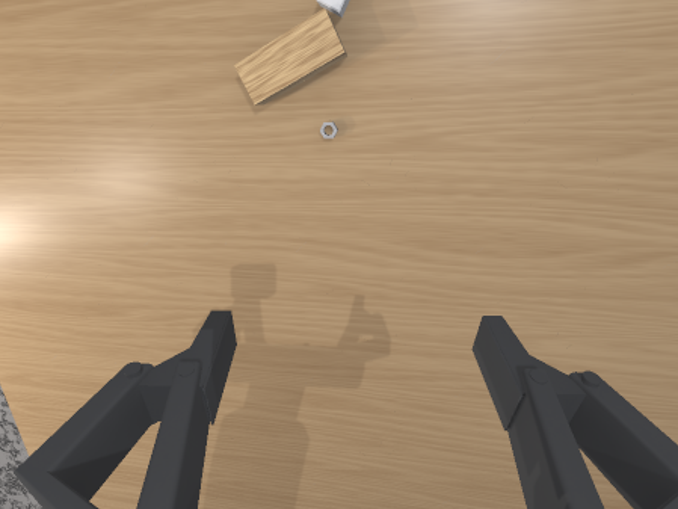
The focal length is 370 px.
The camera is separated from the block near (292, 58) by 275 millimeters.
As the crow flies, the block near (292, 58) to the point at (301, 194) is 112 millimeters.
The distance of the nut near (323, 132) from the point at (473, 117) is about 120 millimeters.
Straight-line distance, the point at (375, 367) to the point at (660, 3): 371 millimeters.
